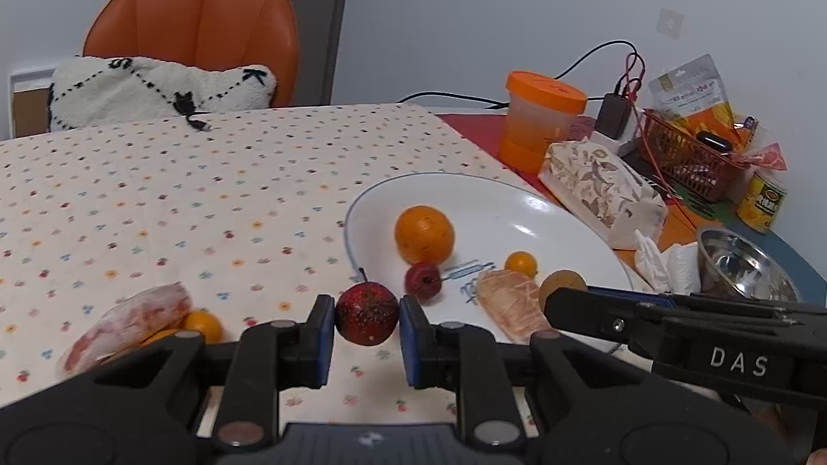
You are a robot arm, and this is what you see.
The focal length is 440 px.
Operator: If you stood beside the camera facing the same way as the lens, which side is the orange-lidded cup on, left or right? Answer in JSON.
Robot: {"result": "right"}
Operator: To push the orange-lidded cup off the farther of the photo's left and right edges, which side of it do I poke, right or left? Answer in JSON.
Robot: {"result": "right"}
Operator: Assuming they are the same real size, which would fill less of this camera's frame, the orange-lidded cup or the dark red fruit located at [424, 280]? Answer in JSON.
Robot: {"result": "the orange-lidded cup"}
